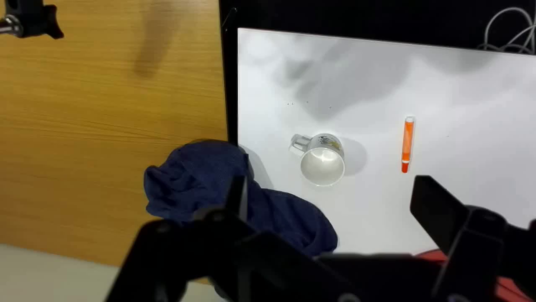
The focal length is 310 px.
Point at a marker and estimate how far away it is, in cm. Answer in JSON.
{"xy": [408, 143], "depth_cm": 65.3}
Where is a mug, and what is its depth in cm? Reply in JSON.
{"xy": [323, 163], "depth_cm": 71.1}
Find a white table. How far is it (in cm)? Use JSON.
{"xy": [481, 138], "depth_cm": 63.0}
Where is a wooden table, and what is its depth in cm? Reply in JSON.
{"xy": [104, 104], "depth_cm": 79.8}
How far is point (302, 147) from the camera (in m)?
0.690
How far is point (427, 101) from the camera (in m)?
0.616
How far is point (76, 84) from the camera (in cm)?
78.8
